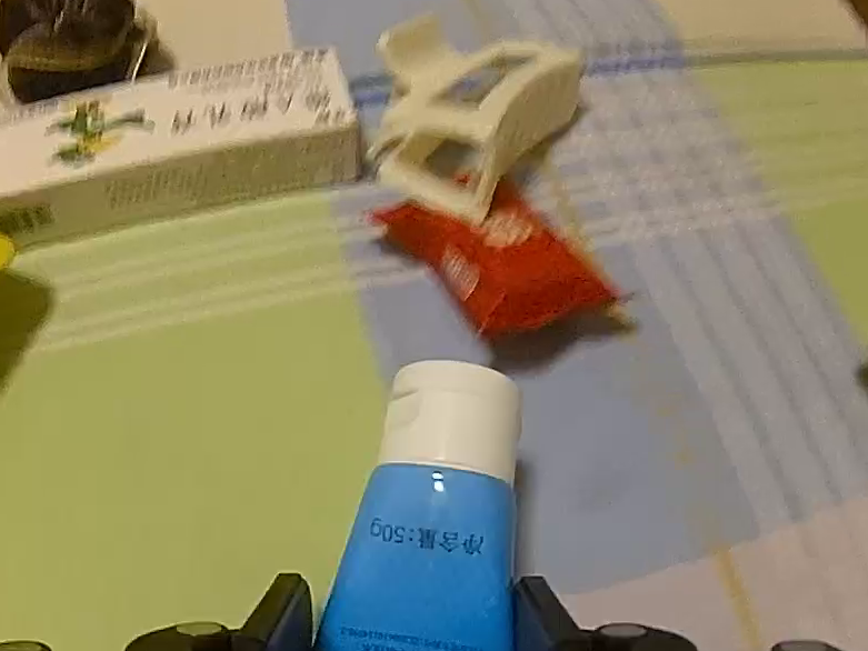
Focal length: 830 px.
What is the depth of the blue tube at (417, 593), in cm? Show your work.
True span ≈ 3.2 cm
Edge pixels: (333, 582), (513, 607)
Span in the image = sqrt((513 - 333)^2 + (607 - 582)^2) = 182 px
Depth = focal length * true span / span in the image = 830 * 3.2 / 182 = 14.6 cm
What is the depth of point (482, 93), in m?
0.222
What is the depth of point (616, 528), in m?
0.204
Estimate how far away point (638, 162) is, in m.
0.262
